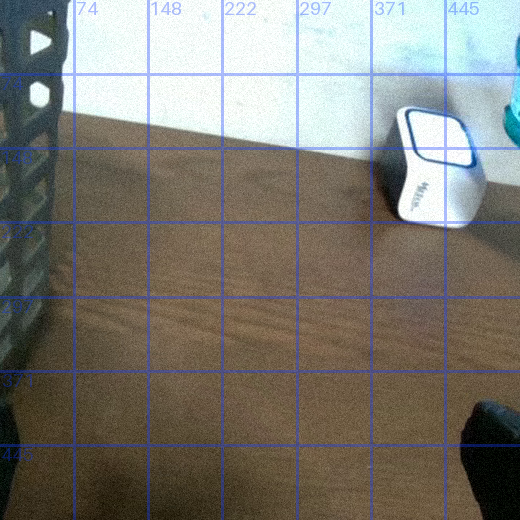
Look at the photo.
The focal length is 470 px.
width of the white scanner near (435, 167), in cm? ~12.0 centimetres
